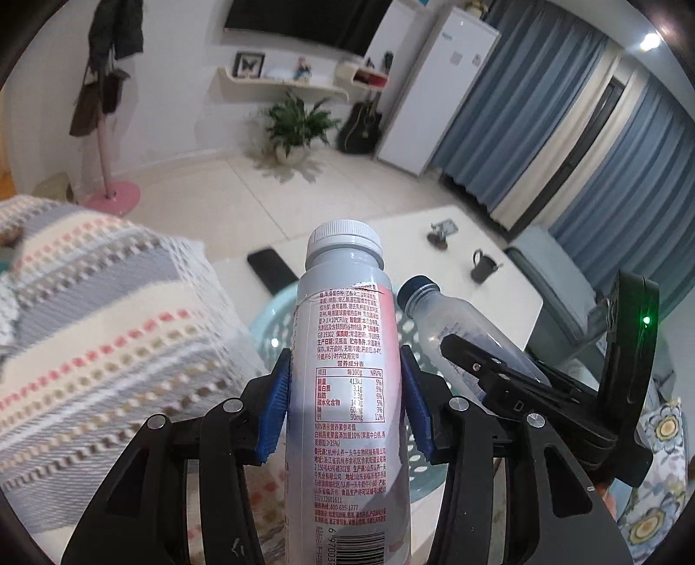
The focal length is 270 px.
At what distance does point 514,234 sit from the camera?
211.0 centimetres

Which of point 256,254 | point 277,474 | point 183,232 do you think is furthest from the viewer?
point 183,232

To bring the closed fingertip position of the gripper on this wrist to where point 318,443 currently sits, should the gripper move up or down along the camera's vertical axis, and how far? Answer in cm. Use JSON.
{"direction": "down", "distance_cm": 1.9}

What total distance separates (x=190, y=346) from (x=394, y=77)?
8.389 feet

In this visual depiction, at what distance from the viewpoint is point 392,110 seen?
80.26 inches

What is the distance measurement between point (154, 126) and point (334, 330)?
1716 millimetres

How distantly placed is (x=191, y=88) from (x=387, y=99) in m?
1.678

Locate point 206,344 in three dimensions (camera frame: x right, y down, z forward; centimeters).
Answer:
(-8.9, 3.6, 15.0)

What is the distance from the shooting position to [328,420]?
3.34 inches

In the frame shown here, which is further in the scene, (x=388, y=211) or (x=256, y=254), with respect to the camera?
(x=388, y=211)

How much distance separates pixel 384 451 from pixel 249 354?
0.128 metres

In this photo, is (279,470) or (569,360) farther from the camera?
(569,360)

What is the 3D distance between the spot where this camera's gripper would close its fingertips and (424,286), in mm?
117

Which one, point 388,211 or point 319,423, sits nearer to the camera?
point 319,423

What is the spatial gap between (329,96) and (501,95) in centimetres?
153.4

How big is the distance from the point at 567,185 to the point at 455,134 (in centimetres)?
115.5

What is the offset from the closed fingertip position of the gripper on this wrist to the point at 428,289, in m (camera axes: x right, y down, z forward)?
(0.068, -0.034, 0.089)

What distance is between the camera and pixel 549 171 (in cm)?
162.3

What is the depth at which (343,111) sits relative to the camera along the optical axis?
1.859 meters

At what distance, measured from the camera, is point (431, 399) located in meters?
0.082

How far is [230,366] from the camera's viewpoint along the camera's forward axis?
0.154 metres

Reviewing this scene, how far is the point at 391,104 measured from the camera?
6.676 ft

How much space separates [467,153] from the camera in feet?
7.009

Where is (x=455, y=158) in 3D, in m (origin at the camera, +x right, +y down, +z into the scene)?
(1.039, -1.247, 2.229)

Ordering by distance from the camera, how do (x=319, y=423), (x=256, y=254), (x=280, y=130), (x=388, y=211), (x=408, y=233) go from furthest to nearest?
(x=388, y=211) > (x=280, y=130) > (x=408, y=233) > (x=256, y=254) > (x=319, y=423)

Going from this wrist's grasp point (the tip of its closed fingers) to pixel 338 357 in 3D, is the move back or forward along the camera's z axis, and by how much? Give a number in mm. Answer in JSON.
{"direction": "back", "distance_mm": 34}

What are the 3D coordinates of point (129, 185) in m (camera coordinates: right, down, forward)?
(-1.262, -0.590, 1.069)
